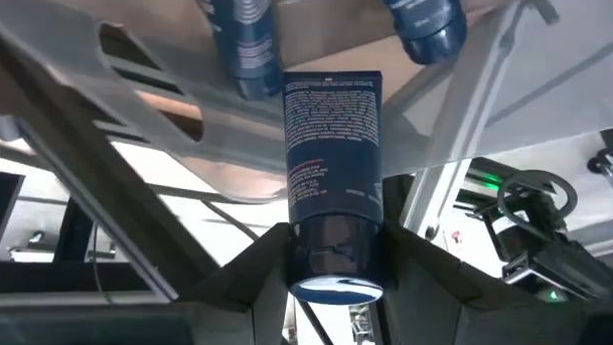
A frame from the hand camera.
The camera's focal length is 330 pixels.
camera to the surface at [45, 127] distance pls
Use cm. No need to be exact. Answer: Around 12 cm.
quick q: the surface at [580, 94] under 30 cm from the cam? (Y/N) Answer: Y
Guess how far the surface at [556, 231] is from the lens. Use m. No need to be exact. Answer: I'd estimate 0.34 m.
